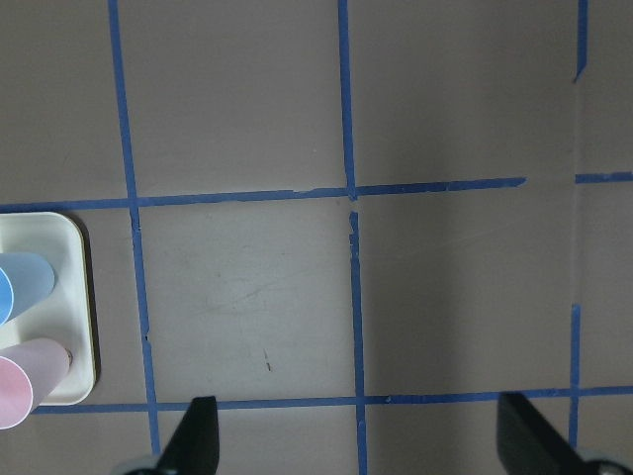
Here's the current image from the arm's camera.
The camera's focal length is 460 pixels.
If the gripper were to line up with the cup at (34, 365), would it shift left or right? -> Left
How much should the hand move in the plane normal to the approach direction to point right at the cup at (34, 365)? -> Left 11.8 in, then down 4.0 in
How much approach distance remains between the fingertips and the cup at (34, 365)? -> 11.3 in
